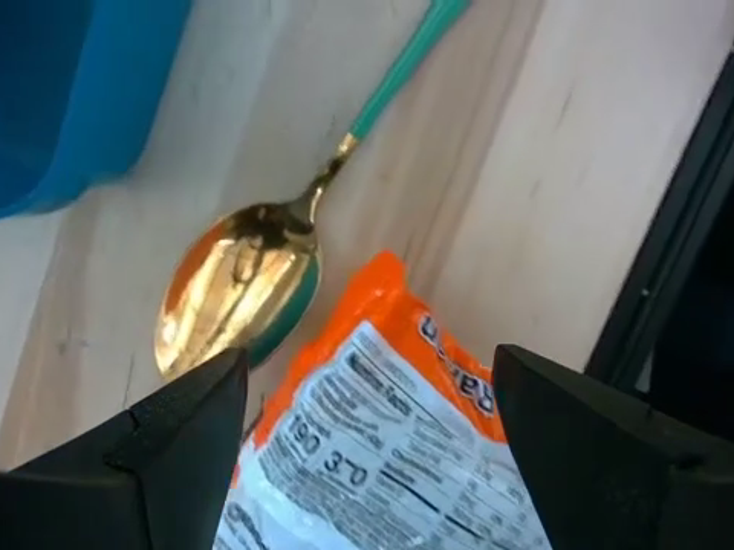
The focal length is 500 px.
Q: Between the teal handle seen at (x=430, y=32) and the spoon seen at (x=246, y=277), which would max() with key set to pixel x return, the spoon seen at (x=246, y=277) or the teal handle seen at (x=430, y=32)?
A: The teal handle.
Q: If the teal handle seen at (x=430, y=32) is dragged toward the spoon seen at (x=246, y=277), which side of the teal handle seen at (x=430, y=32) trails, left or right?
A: Right.
